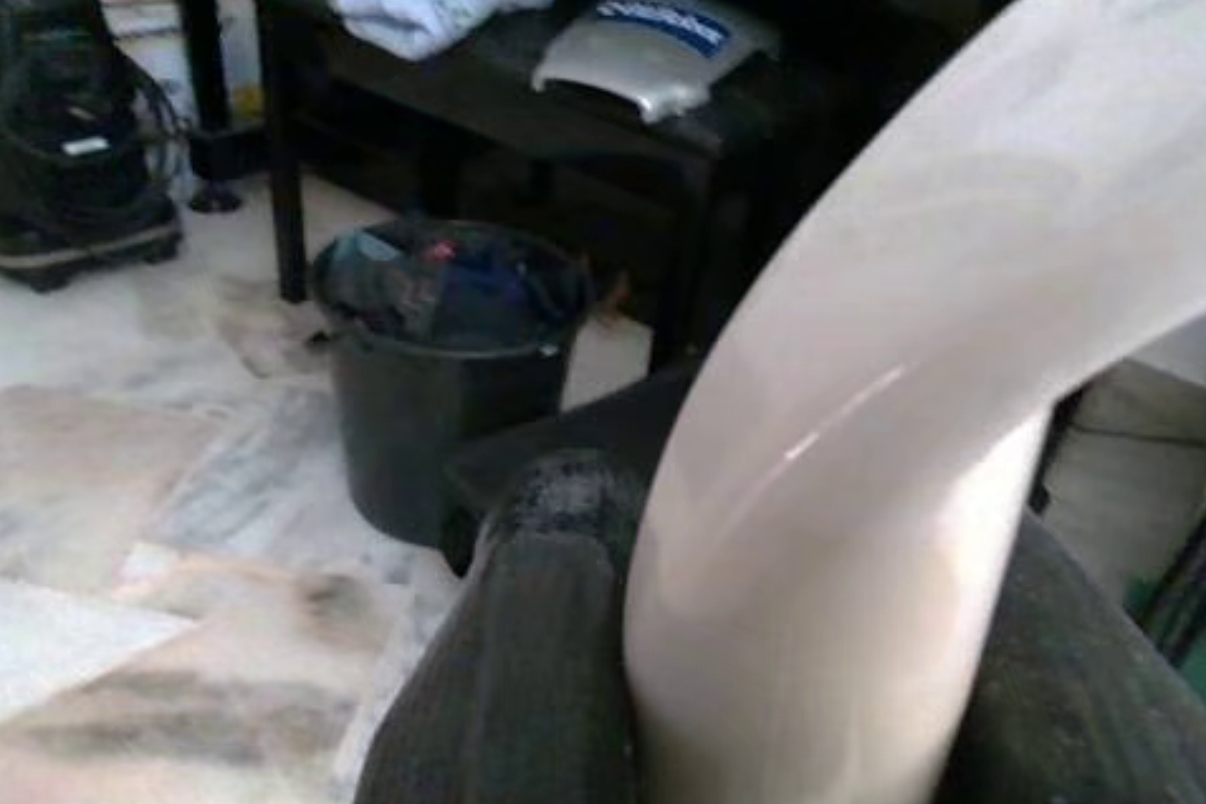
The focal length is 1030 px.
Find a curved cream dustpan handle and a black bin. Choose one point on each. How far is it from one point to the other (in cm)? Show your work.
Curved cream dustpan handle: at (1171, 130), depth ≈ 6.2 cm
Black bin: at (453, 314), depth ≈ 94.8 cm
Difference in the image plane ≈ 21.7 cm
Depth difference = 94.8 − 6.2 = 88.6 cm
Distance = √(difference in the image plane² + depth difference²) = √(21.7² + 88.6²) = 91.2 cm
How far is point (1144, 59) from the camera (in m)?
0.064
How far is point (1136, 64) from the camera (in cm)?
6.4
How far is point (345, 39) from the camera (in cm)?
110.2
